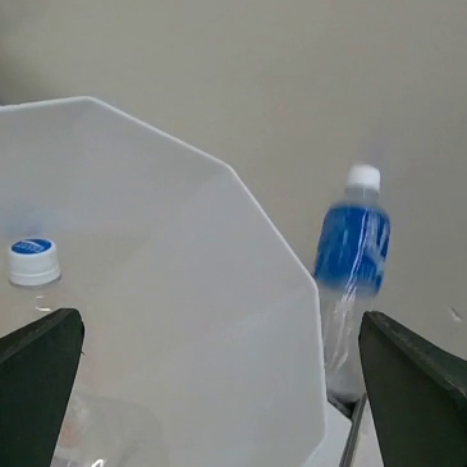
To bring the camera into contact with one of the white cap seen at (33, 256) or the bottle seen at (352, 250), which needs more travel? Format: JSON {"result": "the bottle"}
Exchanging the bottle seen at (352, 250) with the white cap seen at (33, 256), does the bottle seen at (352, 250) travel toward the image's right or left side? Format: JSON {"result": "left"}
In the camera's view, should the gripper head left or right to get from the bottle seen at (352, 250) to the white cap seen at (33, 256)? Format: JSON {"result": "left"}
